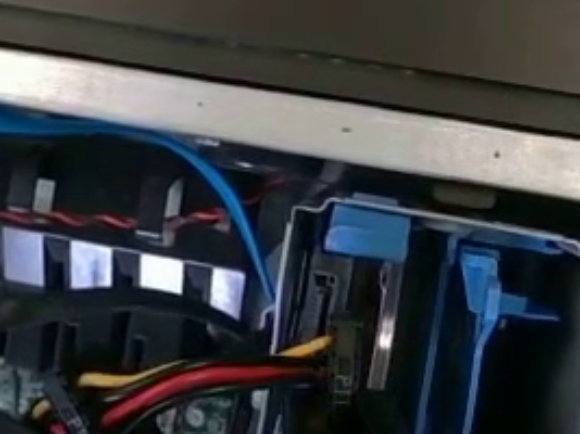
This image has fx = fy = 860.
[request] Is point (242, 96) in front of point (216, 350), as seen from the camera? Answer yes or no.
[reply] yes
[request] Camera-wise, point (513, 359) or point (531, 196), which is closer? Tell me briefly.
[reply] Closer: point (531, 196)
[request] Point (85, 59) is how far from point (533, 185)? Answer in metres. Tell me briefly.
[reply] Somewhere around 0.089 m.
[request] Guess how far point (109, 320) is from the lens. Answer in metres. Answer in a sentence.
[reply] That's 0.248 m.
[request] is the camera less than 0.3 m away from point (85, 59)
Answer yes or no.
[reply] yes
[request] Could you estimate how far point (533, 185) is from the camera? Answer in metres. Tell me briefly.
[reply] 0.158 m from the camera.
